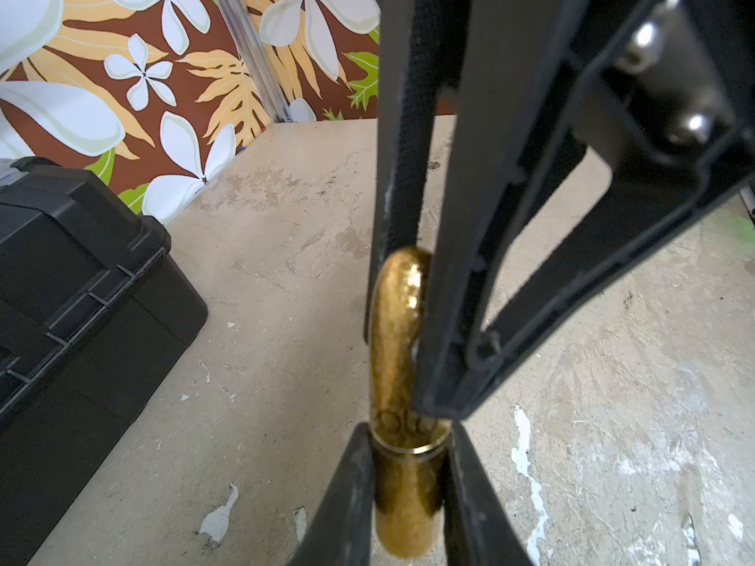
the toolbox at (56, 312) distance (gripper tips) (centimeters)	29.2
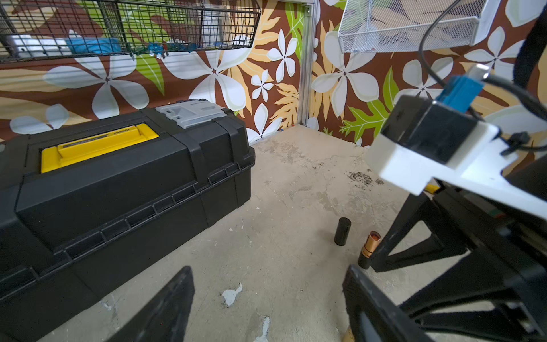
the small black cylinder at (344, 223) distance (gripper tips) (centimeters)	25.6
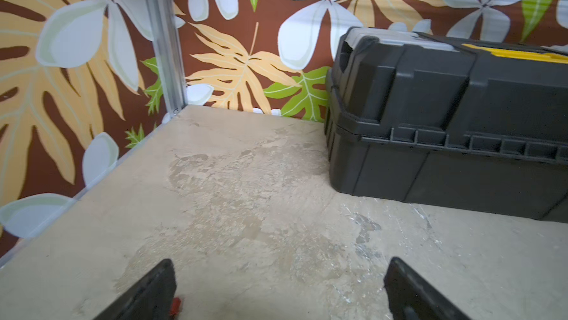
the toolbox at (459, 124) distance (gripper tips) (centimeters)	23.3
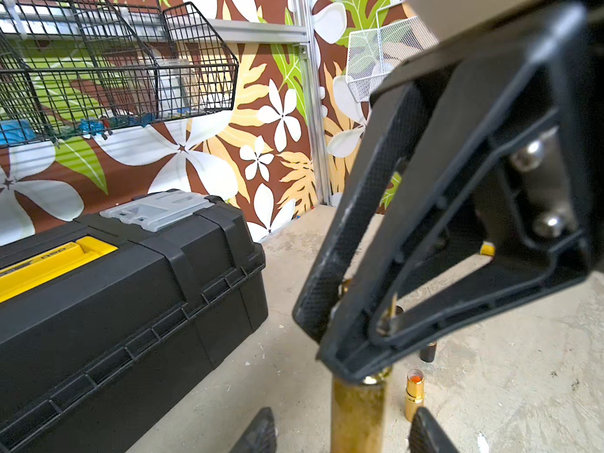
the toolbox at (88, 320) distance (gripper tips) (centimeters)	27.3
